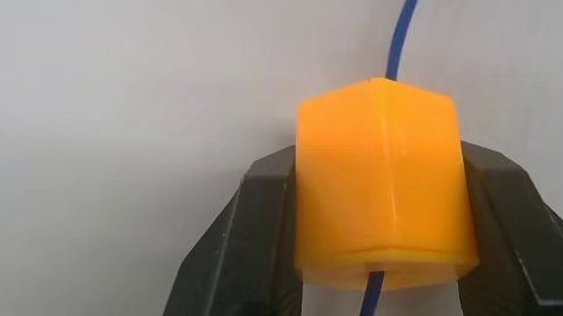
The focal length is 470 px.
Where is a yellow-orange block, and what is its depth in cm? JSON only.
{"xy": [385, 185], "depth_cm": 7.2}
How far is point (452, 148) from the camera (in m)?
0.082
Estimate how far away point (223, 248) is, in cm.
6.5
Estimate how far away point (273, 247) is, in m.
0.063
